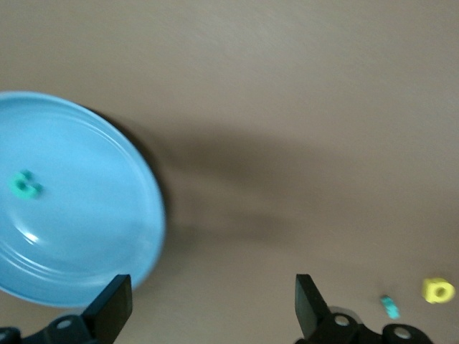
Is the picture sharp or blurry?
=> The picture is somewhat blurry, with soft edges and little fine detail.
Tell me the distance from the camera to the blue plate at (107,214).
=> 25.8 centimeters
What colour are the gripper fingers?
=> Black
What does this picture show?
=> A round plate with a little object on it lies on a plain surface, with two more small objects off to the right and dark gripper fingers at the bottom edge.
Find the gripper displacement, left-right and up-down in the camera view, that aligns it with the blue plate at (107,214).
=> Left by 10.5 centimeters / up by 1.7 centimeters
